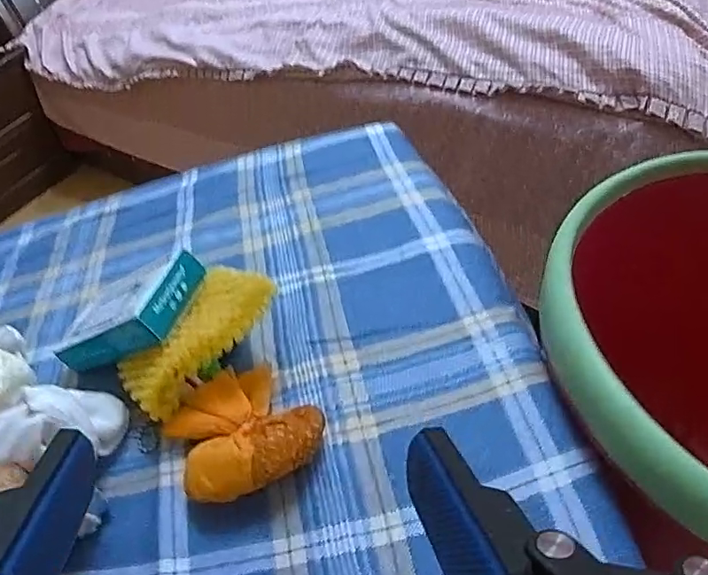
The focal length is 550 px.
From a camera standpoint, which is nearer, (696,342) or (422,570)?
(422,570)

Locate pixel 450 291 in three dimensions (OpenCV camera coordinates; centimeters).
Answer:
(5.0, 0.2, 27.6)

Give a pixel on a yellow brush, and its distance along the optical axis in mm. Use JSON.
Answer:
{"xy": [203, 337], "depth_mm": 223}

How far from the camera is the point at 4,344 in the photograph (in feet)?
0.869

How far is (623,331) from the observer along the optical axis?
1.144ft

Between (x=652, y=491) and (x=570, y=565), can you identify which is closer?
(x=570, y=565)

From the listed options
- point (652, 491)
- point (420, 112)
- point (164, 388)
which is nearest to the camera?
point (652, 491)

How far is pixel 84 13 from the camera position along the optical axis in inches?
56.83

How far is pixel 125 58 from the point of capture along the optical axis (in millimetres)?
1136

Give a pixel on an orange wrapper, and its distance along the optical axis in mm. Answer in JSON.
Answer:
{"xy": [247, 443], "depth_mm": 197}

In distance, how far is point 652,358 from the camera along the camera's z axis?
14.63 inches

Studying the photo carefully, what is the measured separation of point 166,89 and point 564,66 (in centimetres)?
82.1

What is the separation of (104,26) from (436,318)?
1489 mm

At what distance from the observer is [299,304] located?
0.938 ft

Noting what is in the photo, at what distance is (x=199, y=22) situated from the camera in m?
1.080

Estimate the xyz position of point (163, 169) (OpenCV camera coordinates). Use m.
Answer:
(-0.485, -0.309, 1.324)

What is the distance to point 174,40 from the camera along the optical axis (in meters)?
1.052

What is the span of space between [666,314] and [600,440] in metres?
0.207

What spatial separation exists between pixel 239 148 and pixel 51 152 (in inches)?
40.33
